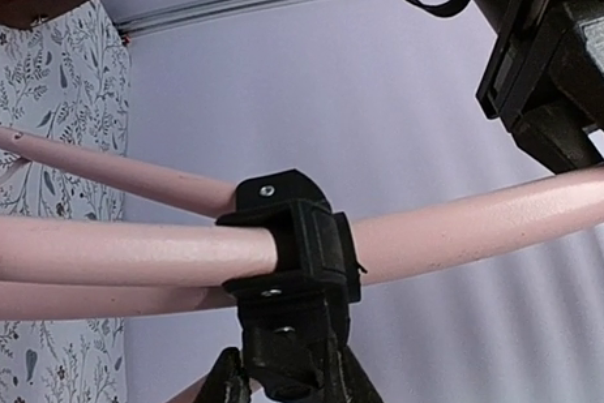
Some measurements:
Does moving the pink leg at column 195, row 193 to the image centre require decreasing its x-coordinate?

No.

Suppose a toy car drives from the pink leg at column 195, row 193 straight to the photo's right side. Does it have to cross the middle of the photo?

Yes.

